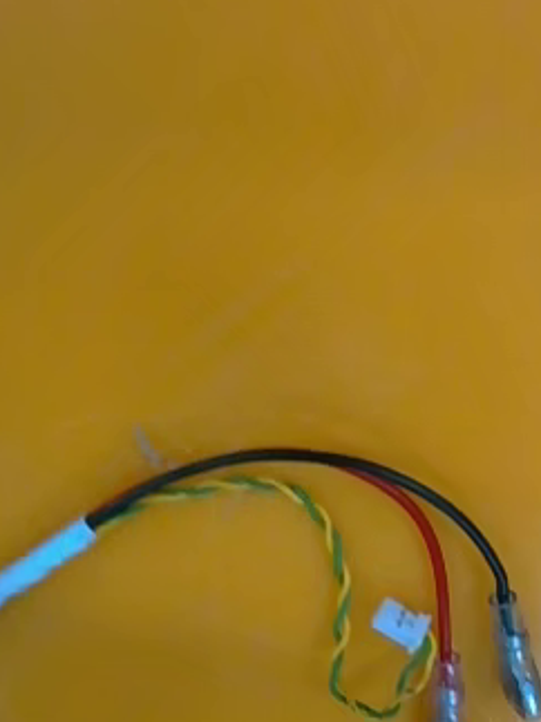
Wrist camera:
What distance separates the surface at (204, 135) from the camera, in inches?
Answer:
I'd say 5in.
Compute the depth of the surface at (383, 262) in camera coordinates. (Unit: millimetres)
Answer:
Maybe 133mm.
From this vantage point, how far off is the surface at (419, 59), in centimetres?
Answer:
About 12cm.
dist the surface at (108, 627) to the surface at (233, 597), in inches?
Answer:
1in or so.
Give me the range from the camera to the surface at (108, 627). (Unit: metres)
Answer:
Close to 0.15m.
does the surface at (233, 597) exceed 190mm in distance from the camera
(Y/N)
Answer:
N
